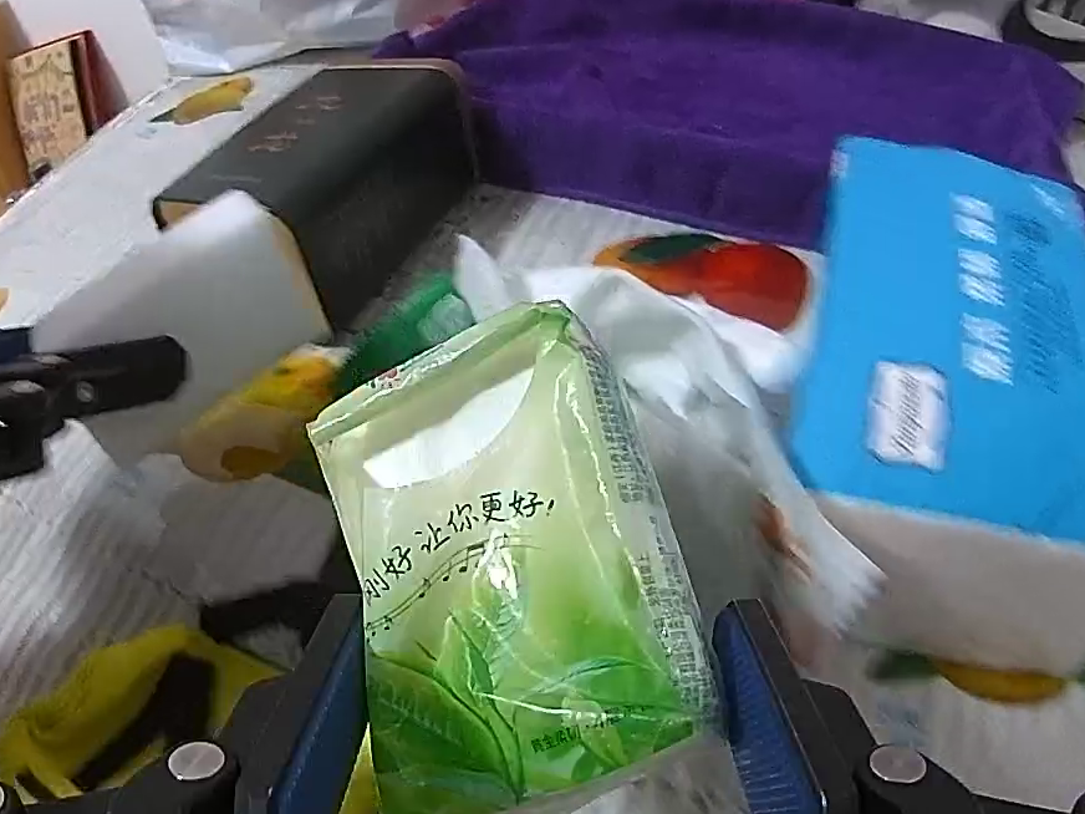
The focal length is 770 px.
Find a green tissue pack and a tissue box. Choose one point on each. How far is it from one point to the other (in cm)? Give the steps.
Green tissue pack: at (534, 641), depth ≈ 10.4 cm
Tissue box: at (963, 417), depth ≈ 14.8 cm
Gap across the image ≈ 9.7 cm
Depth gap = 14.8 − 10.4 = 4.4 cm
Distance = √(gap across the image² + depth gap²) = √(9.7² + 4.4²) = 10.7 cm
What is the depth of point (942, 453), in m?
0.144
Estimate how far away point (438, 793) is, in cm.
9.8
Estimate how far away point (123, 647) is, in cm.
17.3
